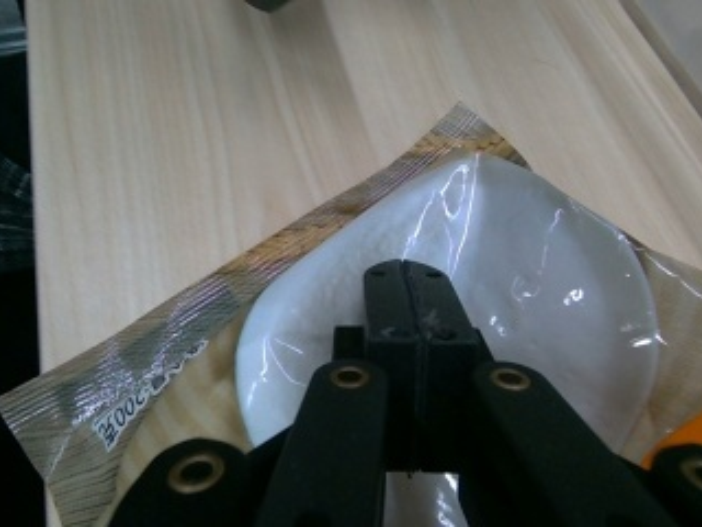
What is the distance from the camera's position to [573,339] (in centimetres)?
10.9

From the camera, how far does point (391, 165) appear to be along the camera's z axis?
153 mm

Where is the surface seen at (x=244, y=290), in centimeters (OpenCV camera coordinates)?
(-3.0, 0.8, 13.4)

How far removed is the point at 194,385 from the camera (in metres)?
0.10

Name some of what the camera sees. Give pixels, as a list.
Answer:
- clear packet [501, 273]

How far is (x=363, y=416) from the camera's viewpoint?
0.200ft

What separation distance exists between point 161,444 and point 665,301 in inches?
4.74

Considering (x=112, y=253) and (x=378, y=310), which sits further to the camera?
(x=112, y=253)

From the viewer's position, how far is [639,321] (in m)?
0.11

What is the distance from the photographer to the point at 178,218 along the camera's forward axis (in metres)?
0.14

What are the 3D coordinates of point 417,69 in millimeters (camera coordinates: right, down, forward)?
(24, -69, 169)

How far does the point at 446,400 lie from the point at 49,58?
6.96 inches

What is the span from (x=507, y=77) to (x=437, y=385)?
0.13 metres

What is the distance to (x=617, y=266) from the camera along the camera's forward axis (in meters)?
0.11

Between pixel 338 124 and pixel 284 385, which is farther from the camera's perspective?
pixel 338 124

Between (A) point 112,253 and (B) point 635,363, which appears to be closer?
(B) point 635,363

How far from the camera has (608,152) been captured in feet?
0.52
